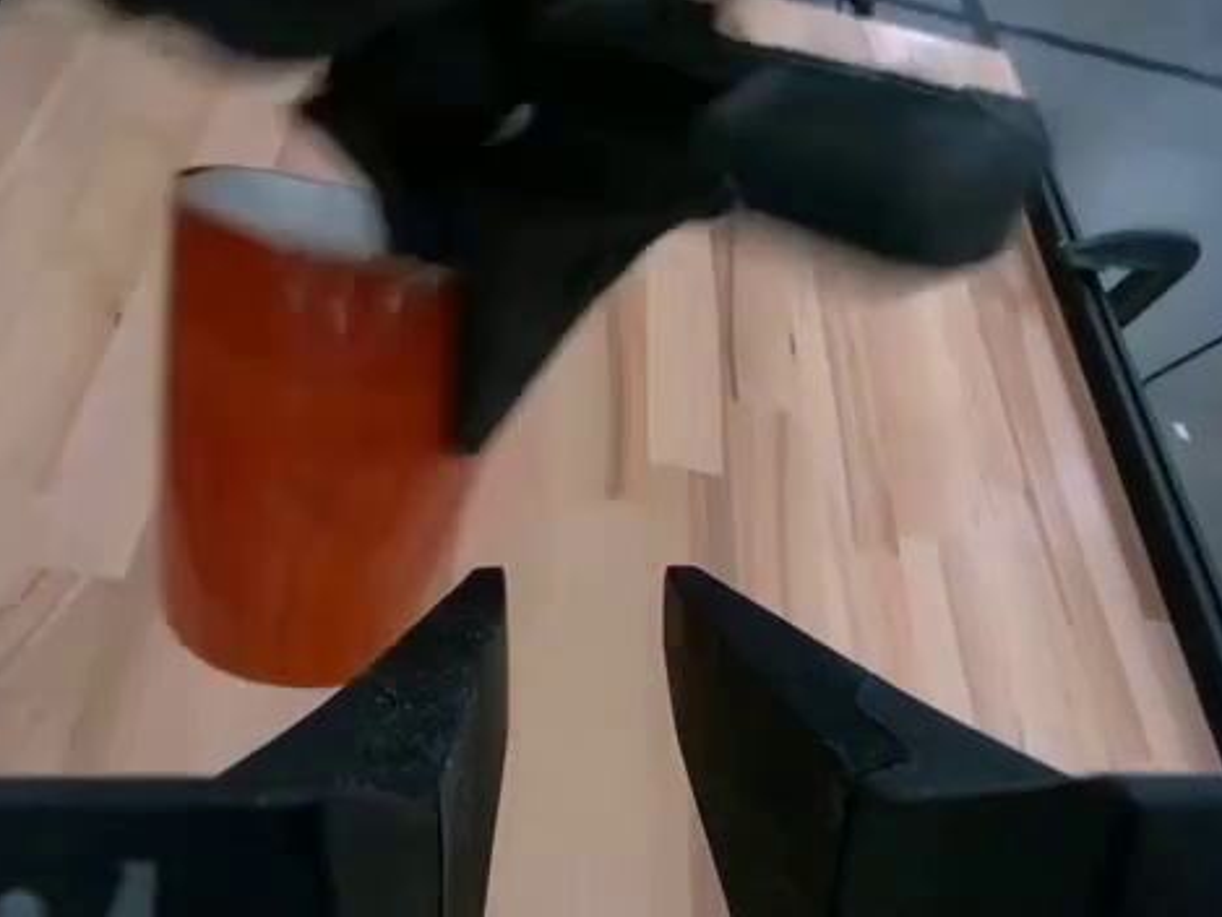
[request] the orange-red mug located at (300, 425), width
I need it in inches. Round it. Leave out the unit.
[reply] 3
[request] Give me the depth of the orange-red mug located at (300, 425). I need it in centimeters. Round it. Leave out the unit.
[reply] 19
